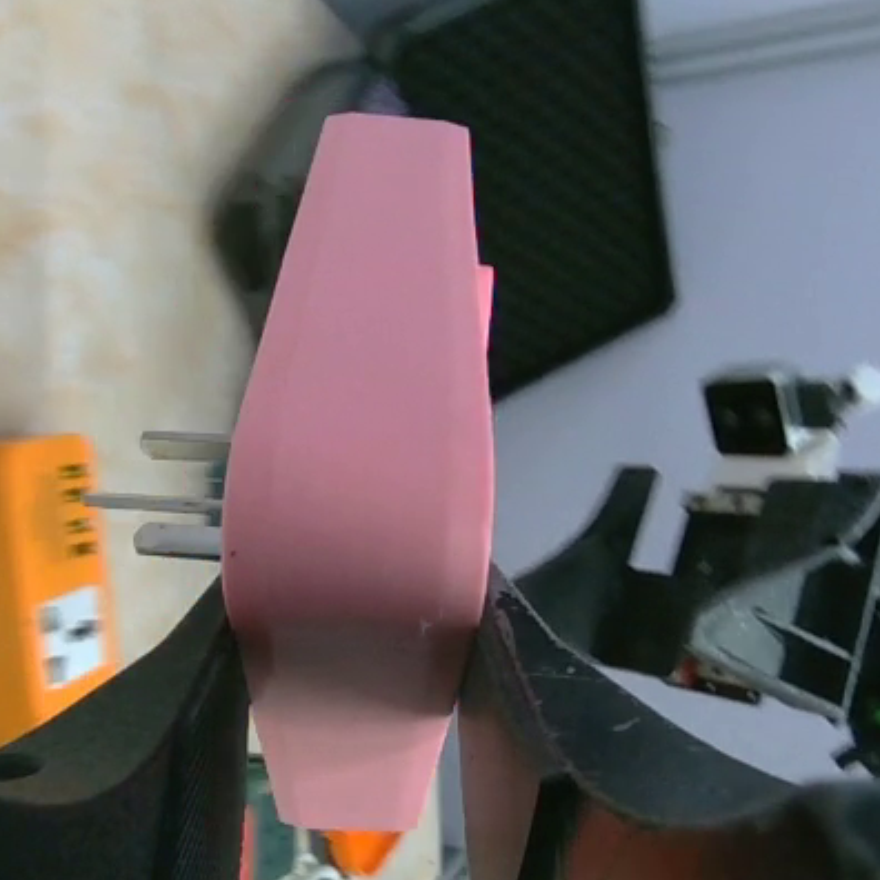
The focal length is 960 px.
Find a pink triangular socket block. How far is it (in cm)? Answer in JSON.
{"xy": [363, 478], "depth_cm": 11.1}
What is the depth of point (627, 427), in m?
0.886
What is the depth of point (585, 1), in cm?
68.2
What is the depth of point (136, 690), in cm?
9.4
